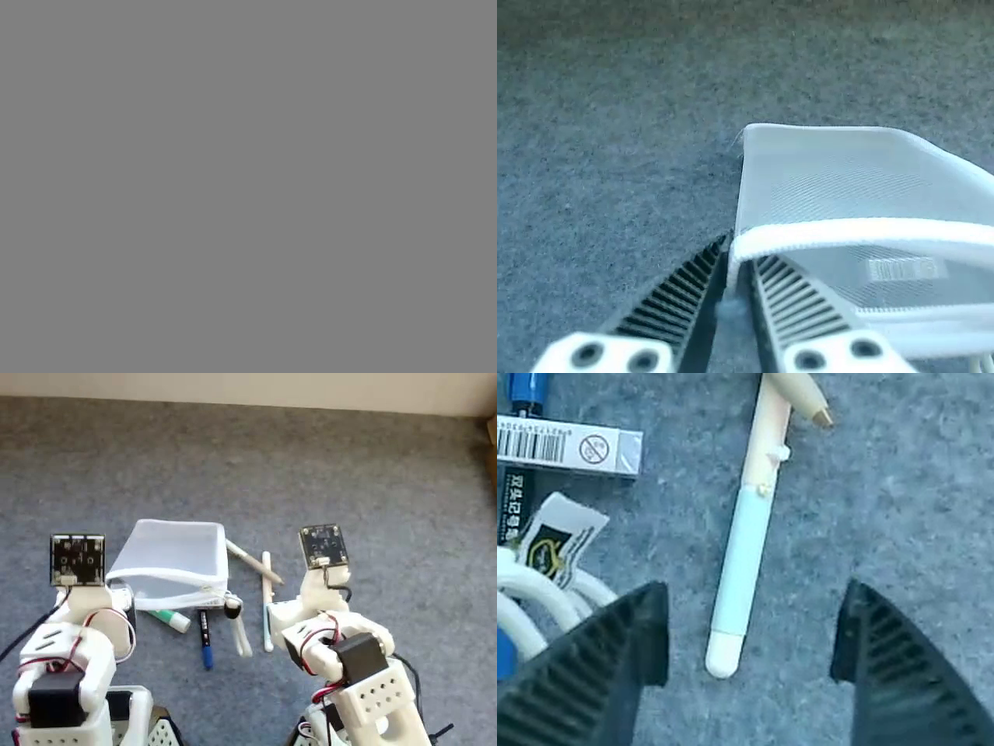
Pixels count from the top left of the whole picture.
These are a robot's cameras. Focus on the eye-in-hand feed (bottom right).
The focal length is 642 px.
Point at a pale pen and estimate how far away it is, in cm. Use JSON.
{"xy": [756, 480], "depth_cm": 22.4}
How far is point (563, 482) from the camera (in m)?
0.242
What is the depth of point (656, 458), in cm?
23.7
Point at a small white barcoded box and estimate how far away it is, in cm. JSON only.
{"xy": [551, 445], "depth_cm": 22.1}
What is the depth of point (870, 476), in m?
0.223
